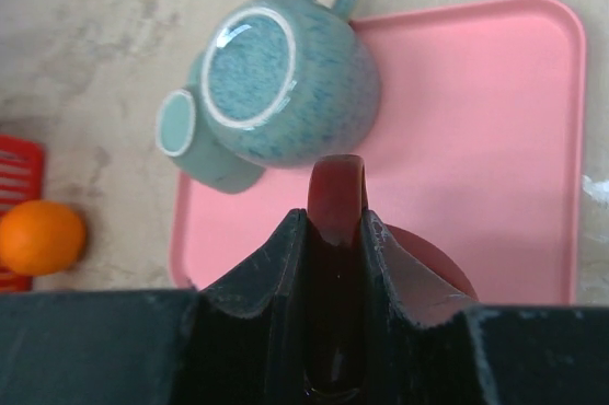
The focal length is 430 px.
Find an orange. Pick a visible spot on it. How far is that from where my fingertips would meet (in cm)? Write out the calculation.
Where the fingertips would meet: pixel (335, 219), depth ≈ 14.9 cm
Orange: pixel (39, 236), depth ≈ 40.5 cm
Forward = object depth - fingertip depth = 40.5 - 14.9 = 25.6 cm
Right of the fingertips ≈ -28.3 cm
Down from the fingertips ≈ 4.8 cm
Distance = sqrt(forward^2 + right^2 + down^2) = sqrt(25.6^2 + (-28.3)^2 + 4.8^2) = 38.5 cm
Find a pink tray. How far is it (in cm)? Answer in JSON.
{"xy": [470, 150], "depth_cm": 26.1}
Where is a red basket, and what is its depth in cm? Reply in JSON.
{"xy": [10, 160], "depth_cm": 48.2}
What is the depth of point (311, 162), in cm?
26.5
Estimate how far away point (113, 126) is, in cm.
45.6
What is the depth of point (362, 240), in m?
0.11
